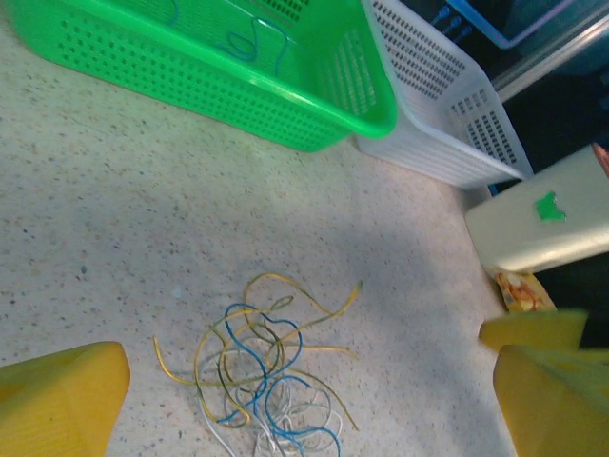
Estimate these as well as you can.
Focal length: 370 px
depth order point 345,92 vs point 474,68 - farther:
point 474,68
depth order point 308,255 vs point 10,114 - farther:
point 308,255
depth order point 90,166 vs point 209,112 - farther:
point 209,112
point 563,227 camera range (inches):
19.7
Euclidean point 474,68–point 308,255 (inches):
21.5
